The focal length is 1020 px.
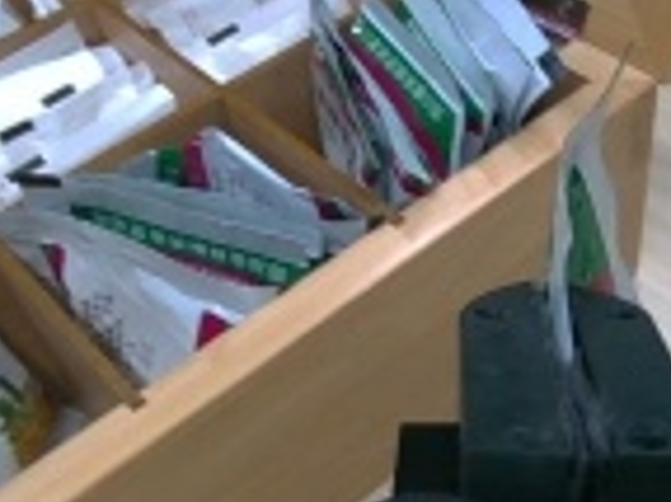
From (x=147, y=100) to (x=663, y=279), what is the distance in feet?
0.522

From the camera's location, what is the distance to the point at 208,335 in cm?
22.8

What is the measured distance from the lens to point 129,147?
264mm

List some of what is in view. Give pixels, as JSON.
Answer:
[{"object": "single tea sachet", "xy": [588, 246]}]

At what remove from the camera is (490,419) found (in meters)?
0.081

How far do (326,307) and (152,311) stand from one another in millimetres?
46

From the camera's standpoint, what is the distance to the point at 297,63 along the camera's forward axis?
0.284m

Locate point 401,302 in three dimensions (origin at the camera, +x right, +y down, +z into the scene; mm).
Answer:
(15, 12, 230)

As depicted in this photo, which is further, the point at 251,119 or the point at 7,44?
the point at 7,44

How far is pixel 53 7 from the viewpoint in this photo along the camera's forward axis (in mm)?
330

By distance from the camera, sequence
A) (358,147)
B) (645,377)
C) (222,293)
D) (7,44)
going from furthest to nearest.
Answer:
(7,44) > (358,147) > (222,293) > (645,377)

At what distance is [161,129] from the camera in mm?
266

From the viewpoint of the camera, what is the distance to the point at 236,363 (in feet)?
0.690

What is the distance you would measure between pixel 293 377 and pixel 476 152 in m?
0.072

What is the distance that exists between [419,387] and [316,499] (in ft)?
0.124

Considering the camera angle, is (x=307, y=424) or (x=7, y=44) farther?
(x=7, y=44)

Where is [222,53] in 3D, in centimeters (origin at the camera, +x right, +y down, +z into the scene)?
(-3.2, -5.8, 30.9)

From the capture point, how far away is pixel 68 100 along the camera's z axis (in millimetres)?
293
